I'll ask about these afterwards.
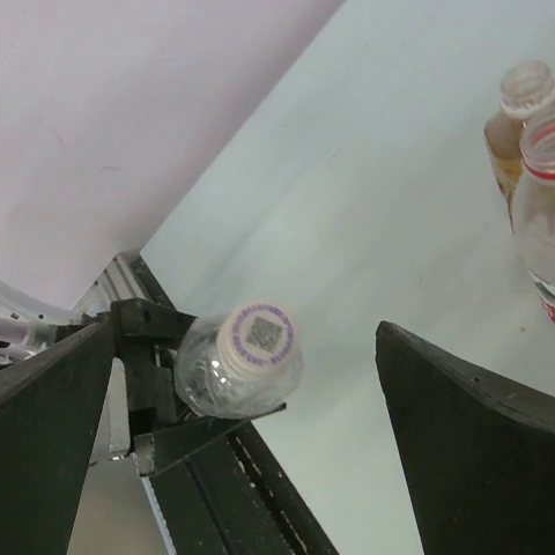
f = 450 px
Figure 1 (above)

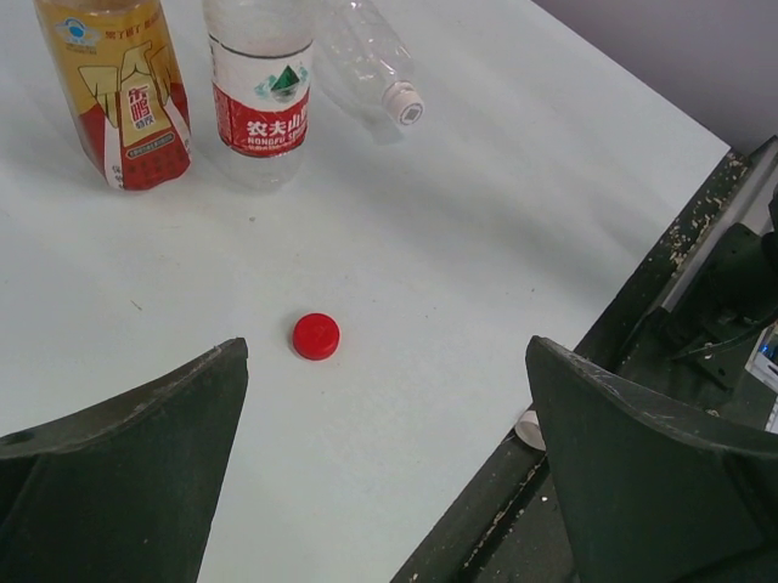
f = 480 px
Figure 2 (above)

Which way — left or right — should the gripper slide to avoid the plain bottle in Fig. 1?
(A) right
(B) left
(B) left
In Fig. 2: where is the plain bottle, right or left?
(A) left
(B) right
(A) left
